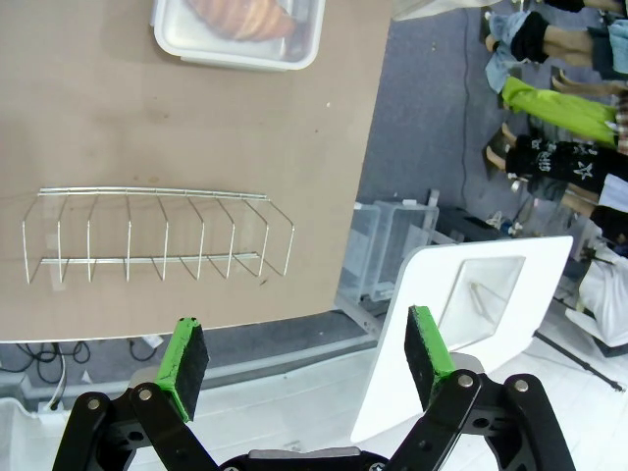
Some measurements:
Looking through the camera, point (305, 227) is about 21.4 inches away.
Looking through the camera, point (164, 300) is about 18.2 inches away.
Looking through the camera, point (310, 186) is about 20.6 inches away.
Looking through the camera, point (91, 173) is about 14.0 inches away.
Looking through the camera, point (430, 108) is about 68.6 inches away.
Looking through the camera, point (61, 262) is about 14.2 inches away.
